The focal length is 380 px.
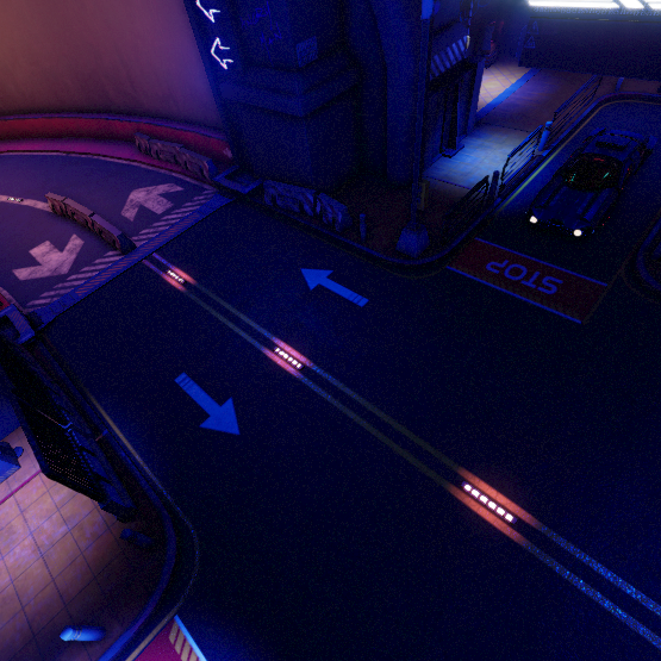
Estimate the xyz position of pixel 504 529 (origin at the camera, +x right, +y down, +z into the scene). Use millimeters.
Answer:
(3549, 4098, 7897)

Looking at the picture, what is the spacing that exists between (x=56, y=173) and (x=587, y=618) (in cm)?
2893

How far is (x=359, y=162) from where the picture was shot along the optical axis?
1675cm

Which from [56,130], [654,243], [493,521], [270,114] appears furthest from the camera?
[56,130]

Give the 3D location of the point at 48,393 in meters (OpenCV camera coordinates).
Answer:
(-7.70, 1.73, 9.92)

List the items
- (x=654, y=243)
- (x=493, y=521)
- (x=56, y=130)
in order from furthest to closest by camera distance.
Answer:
(x=56, y=130), (x=654, y=243), (x=493, y=521)

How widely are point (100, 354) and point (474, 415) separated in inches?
455

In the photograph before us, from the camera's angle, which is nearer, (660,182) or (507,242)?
(507,242)

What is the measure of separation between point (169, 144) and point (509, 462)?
20.6 meters

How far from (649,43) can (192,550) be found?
12758 mm

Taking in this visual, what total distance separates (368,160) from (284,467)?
1310 cm

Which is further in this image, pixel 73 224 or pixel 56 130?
pixel 56 130

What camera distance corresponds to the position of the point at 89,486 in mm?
7771

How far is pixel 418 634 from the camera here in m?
6.93

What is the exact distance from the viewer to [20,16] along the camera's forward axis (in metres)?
19.8

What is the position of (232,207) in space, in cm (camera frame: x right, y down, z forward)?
(-437, -541, 1686)

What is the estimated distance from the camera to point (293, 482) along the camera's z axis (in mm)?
8915

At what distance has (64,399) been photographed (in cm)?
1052

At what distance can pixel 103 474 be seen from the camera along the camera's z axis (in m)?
8.62

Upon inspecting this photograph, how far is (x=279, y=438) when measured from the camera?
380 inches

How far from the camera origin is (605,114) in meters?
17.8

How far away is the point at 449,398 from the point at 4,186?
1054 inches

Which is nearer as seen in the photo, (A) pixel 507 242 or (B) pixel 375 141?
(A) pixel 507 242
